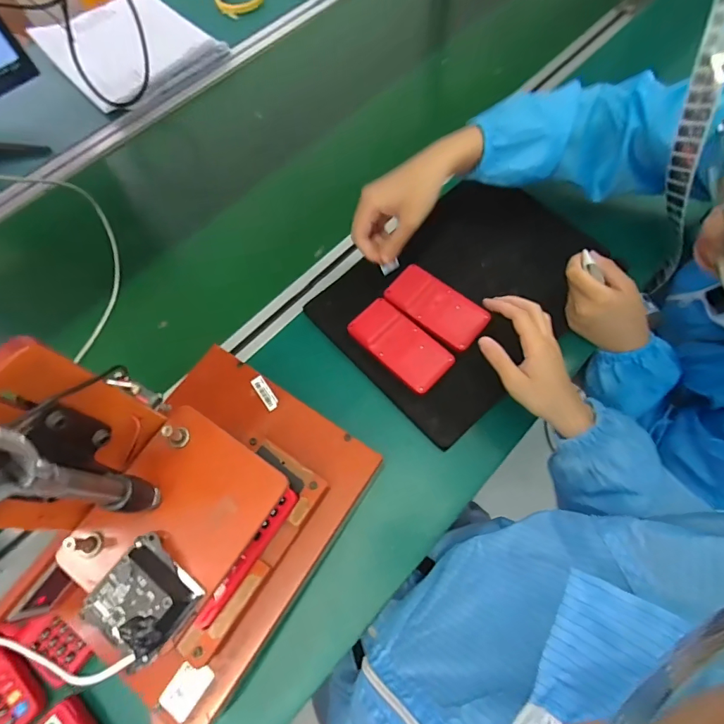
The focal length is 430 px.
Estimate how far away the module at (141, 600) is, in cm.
27.2
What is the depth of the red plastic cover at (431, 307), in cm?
51.6
